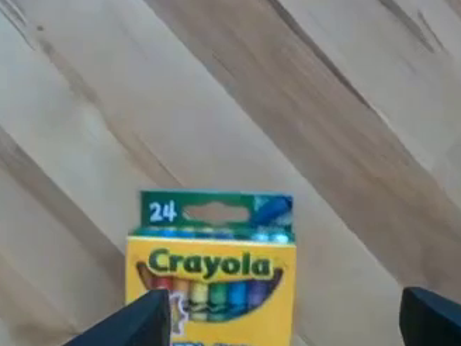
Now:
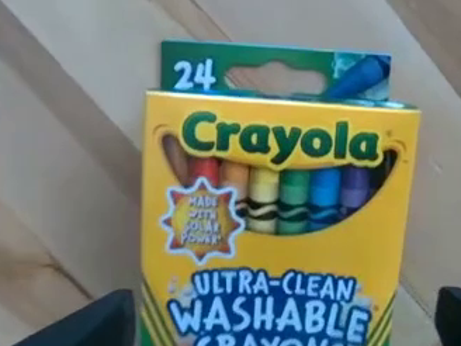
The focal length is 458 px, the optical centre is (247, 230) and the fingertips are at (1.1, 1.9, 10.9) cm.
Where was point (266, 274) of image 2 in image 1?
out of view
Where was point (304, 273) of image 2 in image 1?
[227, 345]
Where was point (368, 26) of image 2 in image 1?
[277, 176]
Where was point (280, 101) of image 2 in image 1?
[208, 241]
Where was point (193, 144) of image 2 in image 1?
[155, 267]
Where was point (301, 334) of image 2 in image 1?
out of view
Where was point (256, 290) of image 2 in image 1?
out of view
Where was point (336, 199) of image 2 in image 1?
[244, 299]
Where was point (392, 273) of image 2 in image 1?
out of view
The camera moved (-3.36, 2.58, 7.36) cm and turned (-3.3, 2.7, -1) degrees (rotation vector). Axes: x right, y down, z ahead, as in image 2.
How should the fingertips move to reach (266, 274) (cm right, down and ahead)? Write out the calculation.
Match in image 1: out of view, so can't triangulate
Depth ≈ 12.0 cm
Right of the camera = (x − centre x) × depth / focal length = (266 − 247) × 12.0 / 458 = 0.5 cm
Down from the camera = (y − centre y) × depth / focal length = (274 − 230) × 12.0 / 458 = 1.2 cm
From the fingertips = (right, down, depth) − fingertips = (0.5, 1.2, 12.0) − (1.1, 1.9, 10.9) = (-0.6, -0.7, 1.1) cm
Would closing now pinch that exact spot? maybe
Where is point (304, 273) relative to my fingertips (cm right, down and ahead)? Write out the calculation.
Match in image 1: (227, 345)
Lens distortion: small
Corrected for the turn = (227, 345) rotated by (3.3, -2.7, 1) degrees = (204, 317)
Disparity in x = 204 − 304 = -100 px
Pixels from centre = 204 − 247 = -43 px
Depth = (focal length × move right − pixels from centre × move ahead) / disparity = (458 × (-3.36) − (-43) × 7.36) / (-100) = (-1538.88 − (-316.48)) / (-100) = -1222.4 / (-100) = 12.2 cm
Right of the camera = (x − centre x) × depth / focal length = (304 − 247) × 12.2 / 458 = 1.5 cm
Down from the camera = (y − centre y) × depth / focal length = (273 − 230) × 12.2 / 458 = 1.1 cm
From the fingertips = (right, down, depth) − fingertips = (1.5, 1.1, 12.2) − (1.1, 1.9, 10.9) = (0.4, -0.8, 1.3) cm
Would closing now pinch that exact spot? maybe
